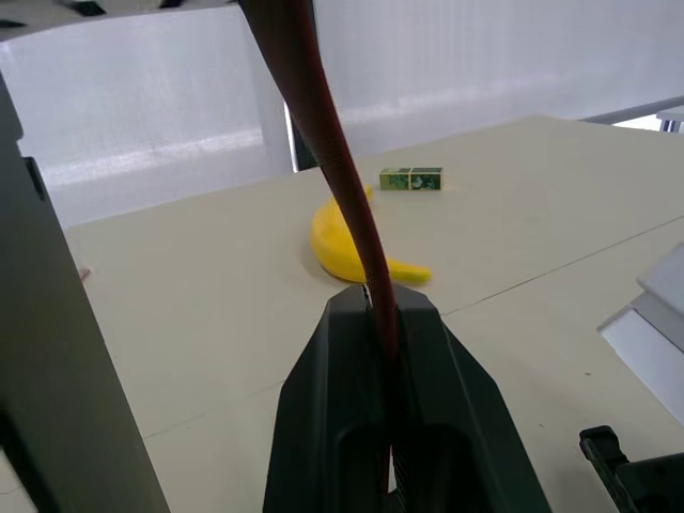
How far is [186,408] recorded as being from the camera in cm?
22.3

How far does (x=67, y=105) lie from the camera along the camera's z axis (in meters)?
0.562

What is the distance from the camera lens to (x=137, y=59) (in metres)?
0.576

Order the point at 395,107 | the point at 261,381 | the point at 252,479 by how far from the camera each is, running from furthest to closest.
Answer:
the point at 395,107 > the point at 261,381 > the point at 252,479

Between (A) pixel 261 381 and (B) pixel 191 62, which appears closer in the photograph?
(A) pixel 261 381

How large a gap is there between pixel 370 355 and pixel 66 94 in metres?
0.659

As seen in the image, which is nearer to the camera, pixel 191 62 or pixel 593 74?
pixel 191 62

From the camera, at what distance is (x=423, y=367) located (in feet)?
0.206

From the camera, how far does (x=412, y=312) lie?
0.072 m

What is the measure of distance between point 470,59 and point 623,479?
83.0 centimetres

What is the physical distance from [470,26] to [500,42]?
0.081 metres

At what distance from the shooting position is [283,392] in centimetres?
6.5

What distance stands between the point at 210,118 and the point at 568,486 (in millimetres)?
644

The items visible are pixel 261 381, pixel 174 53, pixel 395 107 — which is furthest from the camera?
pixel 395 107

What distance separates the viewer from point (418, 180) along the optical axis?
0.482 meters

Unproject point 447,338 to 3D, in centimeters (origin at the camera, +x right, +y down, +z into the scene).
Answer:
(1.7, 1.3, 6.8)

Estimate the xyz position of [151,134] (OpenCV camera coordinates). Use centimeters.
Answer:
(-28.2, -18.4, 62.1)

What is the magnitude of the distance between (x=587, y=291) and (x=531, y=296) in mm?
37

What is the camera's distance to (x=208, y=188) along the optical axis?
68.7 centimetres

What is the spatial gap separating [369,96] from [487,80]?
0.270m

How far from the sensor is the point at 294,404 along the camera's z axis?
0.062 m

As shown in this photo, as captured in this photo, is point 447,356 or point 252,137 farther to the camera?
point 252,137

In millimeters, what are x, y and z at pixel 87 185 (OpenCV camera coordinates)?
(-370, -106, 608)
